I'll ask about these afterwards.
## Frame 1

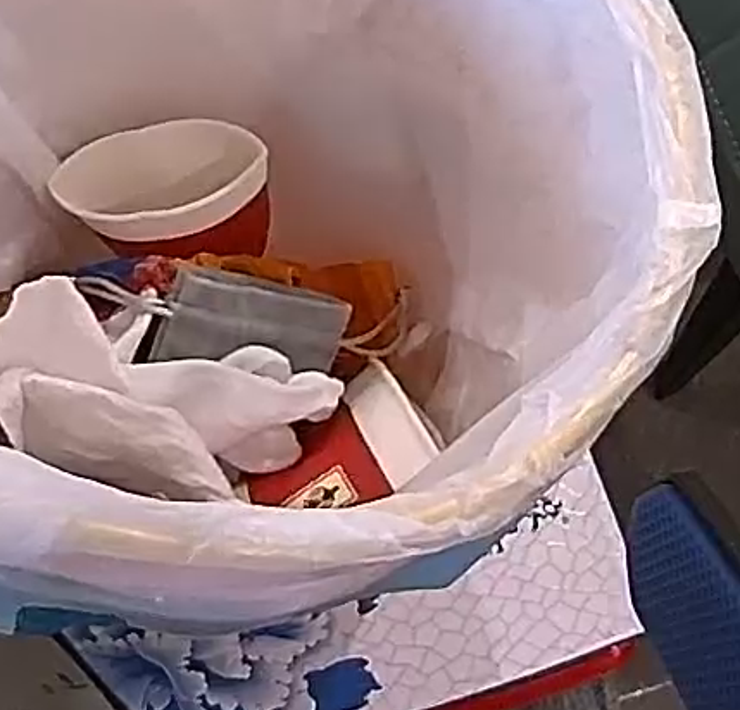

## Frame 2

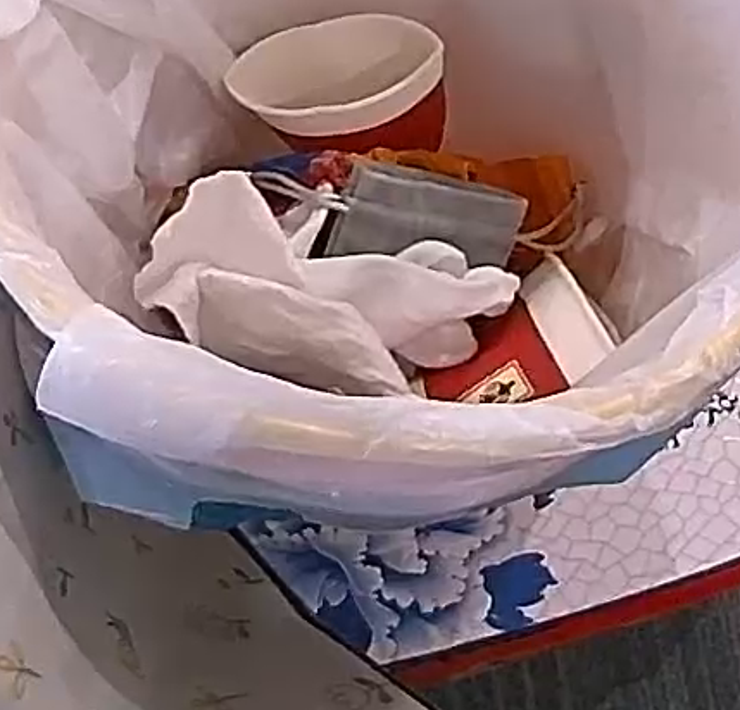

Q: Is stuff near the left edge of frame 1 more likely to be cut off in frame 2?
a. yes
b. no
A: b
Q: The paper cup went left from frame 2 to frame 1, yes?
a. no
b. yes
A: b
